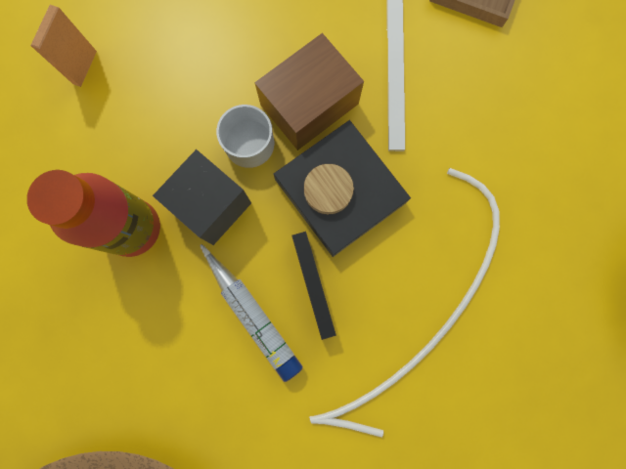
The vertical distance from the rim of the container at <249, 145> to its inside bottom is 25 mm.
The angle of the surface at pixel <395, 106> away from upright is 90 deg.
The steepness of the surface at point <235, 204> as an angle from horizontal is 89 deg.
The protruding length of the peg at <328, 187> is 8 mm.
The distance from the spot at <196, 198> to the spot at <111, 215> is 56 mm.
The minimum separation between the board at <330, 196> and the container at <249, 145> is 16 mm.
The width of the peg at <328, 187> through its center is 35 mm.
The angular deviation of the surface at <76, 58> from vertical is 0 deg.
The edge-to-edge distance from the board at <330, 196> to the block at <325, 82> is 9 mm.
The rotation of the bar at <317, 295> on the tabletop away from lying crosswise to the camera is 74 deg.
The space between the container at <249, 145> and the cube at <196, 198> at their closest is 14 mm.
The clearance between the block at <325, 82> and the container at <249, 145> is 6 mm.
